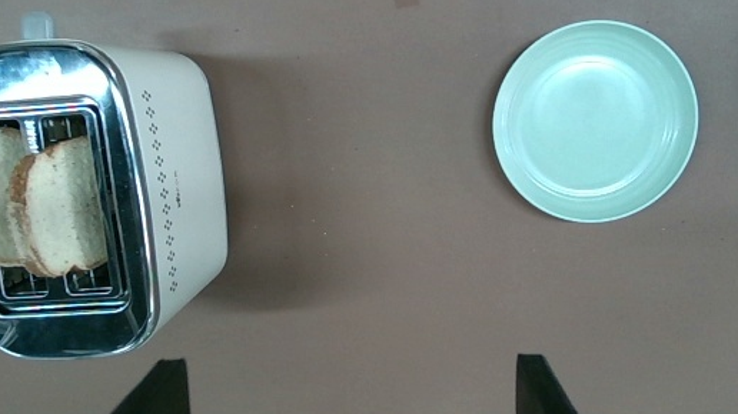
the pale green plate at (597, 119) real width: 20.2 centimetres
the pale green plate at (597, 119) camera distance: 56.1 centimetres
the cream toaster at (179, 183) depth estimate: 47.7 centimetres
